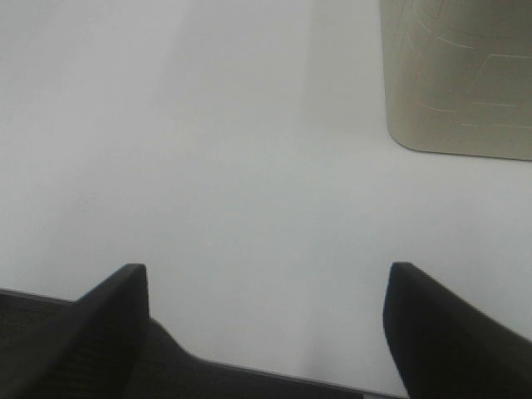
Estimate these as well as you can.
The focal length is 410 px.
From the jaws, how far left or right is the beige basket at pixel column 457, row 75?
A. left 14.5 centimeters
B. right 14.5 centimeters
B
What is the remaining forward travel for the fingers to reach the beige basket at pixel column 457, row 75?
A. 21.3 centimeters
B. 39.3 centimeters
A
